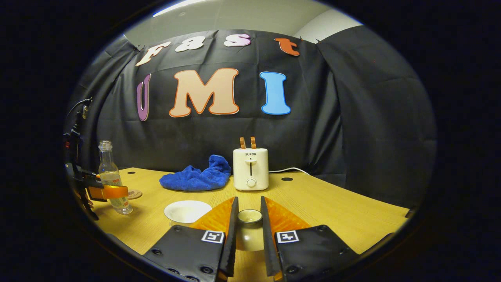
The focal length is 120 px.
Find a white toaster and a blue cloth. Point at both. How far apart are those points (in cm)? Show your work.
White toaster: at (249, 158), depth ≈ 43.4 cm
Blue cloth: at (190, 179), depth ≈ 43.8 cm
Difference across the image ≈ 25.7 cm
Depth difference = 43.8 − 43.4 = 0.4 cm
Distance = √(difference across the image² + depth difference²) = √(25.7² + 0.4²) = 25.7 cm
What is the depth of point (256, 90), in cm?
64.4
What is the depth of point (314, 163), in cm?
68.0
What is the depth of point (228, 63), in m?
0.613
